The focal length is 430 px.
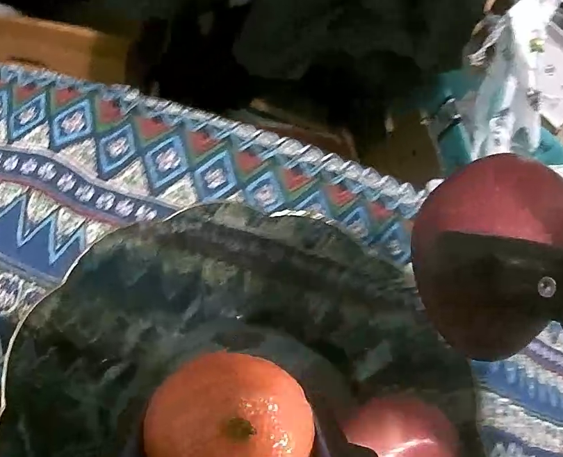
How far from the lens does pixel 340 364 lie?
0.245m

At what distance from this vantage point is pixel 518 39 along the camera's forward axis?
422 millimetres

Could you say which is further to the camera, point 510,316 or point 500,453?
point 500,453

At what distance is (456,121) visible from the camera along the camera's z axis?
52.8 cm

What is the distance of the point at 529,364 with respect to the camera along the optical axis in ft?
1.012

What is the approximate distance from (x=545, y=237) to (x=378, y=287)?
145mm

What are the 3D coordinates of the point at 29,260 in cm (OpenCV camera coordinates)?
(-14.1, 1.4, 21.0)

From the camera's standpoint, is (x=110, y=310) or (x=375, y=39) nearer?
(x=110, y=310)

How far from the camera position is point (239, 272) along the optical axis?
0.260 metres

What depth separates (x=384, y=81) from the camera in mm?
577

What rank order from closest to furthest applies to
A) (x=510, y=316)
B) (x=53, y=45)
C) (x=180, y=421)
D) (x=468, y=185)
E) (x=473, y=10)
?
(x=180, y=421) < (x=510, y=316) < (x=468, y=185) < (x=473, y=10) < (x=53, y=45)

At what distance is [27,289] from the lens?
202 mm

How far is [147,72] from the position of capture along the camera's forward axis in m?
0.712

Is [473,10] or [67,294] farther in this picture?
[473,10]

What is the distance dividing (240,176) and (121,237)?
9.3cm

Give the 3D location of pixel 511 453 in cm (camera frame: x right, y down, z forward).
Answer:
(16.4, 14.3, 23.0)

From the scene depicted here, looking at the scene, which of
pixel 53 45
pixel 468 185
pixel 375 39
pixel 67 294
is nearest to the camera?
pixel 468 185

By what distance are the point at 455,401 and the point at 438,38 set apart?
1.527ft

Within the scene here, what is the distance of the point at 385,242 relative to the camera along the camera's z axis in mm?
318

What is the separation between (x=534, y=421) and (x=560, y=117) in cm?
67.6

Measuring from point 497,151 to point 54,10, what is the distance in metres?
0.745

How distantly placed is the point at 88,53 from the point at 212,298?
0.560 m

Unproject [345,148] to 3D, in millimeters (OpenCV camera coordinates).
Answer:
(112, -141, 733)
